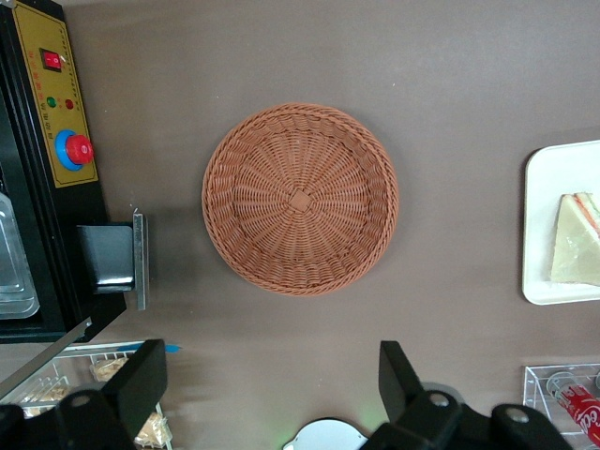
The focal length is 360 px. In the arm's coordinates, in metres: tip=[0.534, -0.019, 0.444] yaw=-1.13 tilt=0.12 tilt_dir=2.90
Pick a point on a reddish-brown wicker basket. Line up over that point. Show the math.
Reddish-brown wicker basket: at (301, 187)
Going straight down, the gripper lands at: (312, 194)
Error right in the image ≈ -0.018 m
Error up in the image ≈ 0.011 m
Image right, in the arm's axes = (cos(yaw), sin(yaw)) = (cos(-1.13), sin(-1.13)) = (0.427, -0.904)
Image up, in the arm's axes = (-sin(yaw), cos(yaw)) = (0.904, 0.427)
Move = error right × image right + error up × image up = -0.018 × (0.427, -0.904) + 0.011 × (0.904, 0.427) = (0.002, 0.021) m
Goal = tip + move = (0.534, -0.019) + (0.002, 0.021) = (0.536, 0.002) m
Distance to move = √(0.002² + 0.021²) = 0.021 m
Lined up to begin with (within 0.02 m)? 0.021 ≥ 0.02, so no
